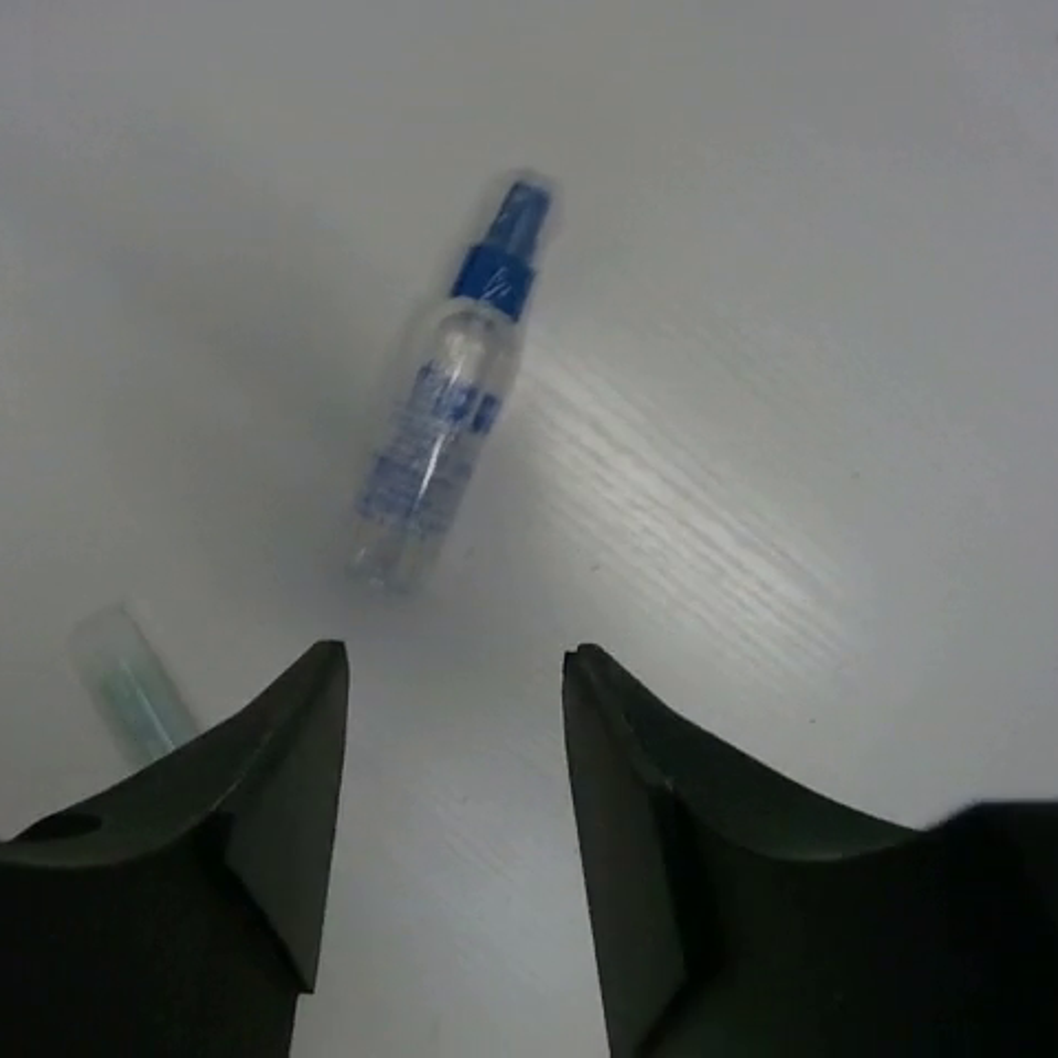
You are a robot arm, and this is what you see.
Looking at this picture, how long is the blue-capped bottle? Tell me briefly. 0.134 meters end to end.
